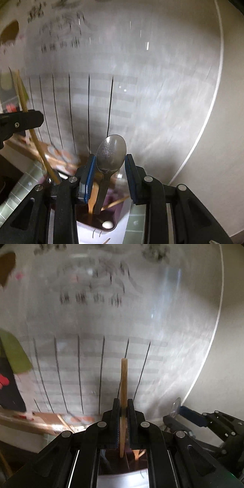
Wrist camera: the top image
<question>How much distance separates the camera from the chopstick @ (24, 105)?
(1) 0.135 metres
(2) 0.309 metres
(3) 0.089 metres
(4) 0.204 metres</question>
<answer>3</answer>
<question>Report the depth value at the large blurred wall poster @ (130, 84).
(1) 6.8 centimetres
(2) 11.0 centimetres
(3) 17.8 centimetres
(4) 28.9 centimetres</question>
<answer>3</answer>
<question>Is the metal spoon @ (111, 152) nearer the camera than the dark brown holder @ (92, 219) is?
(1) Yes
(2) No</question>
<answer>1</answer>
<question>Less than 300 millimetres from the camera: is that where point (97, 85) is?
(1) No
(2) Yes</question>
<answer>2</answer>
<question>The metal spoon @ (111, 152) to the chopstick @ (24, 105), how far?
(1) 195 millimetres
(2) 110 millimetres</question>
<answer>2</answer>
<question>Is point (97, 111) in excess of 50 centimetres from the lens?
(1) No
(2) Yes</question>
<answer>1</answer>
